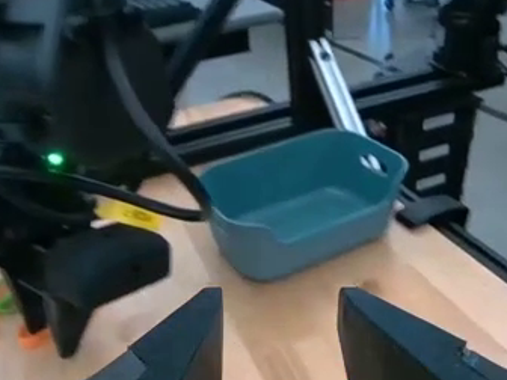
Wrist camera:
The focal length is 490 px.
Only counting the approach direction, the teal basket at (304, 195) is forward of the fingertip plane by 33.6 centimetres.
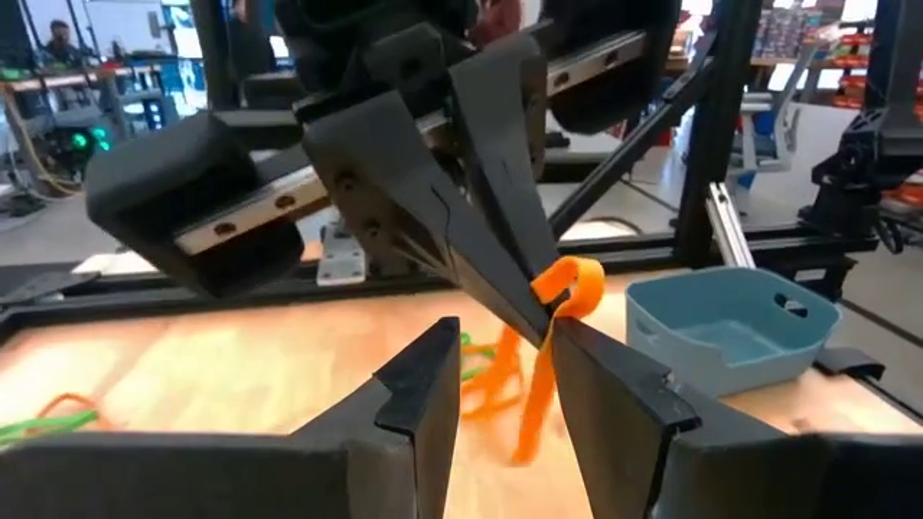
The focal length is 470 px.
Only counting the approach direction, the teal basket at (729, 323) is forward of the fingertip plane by 30.2 centimetres.
